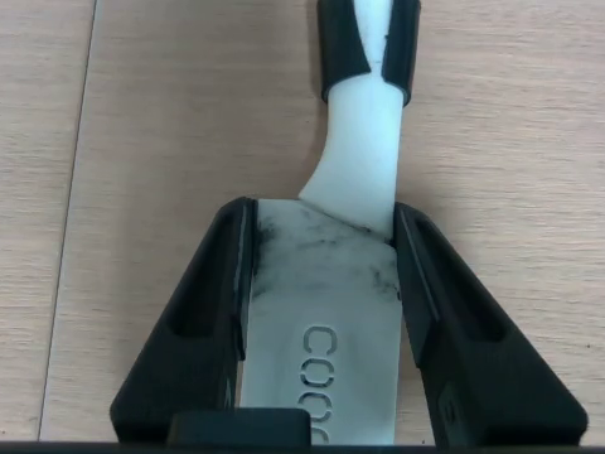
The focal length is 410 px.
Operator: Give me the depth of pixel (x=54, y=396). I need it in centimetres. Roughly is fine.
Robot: It's about 14 centimetres away.
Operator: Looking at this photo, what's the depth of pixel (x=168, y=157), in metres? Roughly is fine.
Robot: Approximately 0.16 metres.
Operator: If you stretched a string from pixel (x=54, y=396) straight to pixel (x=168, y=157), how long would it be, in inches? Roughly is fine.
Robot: Approximately 4 inches.
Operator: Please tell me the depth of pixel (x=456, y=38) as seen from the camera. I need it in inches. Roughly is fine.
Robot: It's roughly 6 inches from the lens.
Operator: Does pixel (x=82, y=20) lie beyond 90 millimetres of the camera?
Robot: yes
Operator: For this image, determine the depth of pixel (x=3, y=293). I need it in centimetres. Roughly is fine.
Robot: Its depth is about 14 centimetres.
